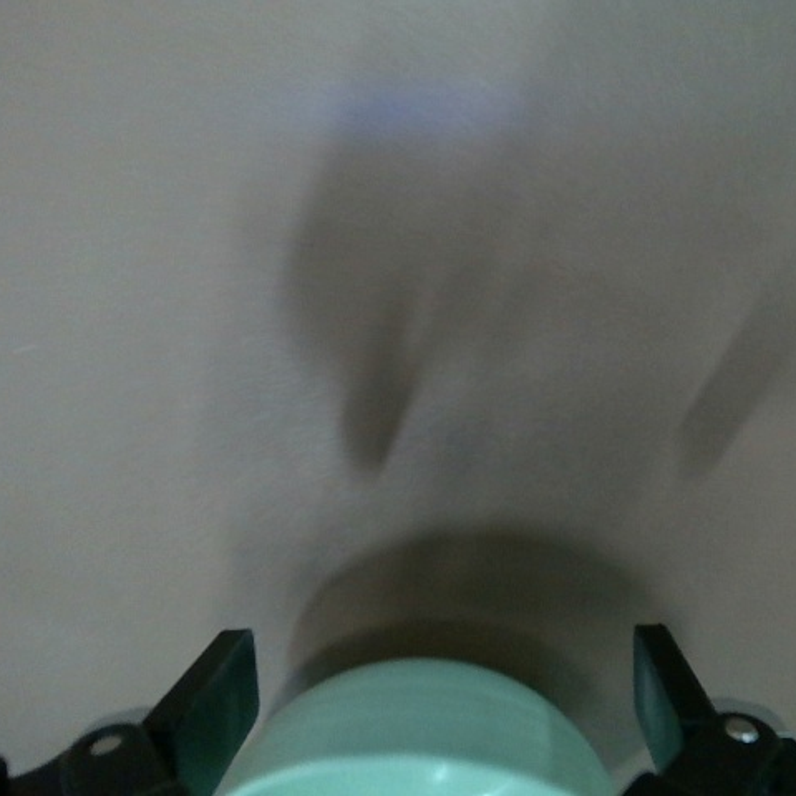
In the wrist camera image, what side-to-side and up-down translation aligns the tool tip with the green bowl seen at column 395, row 728? Use a full sentence.
=> Relative to where the gripper currently aims, the green bowl seen at column 395, row 728 lies 13 mm to the left and 21 mm down.
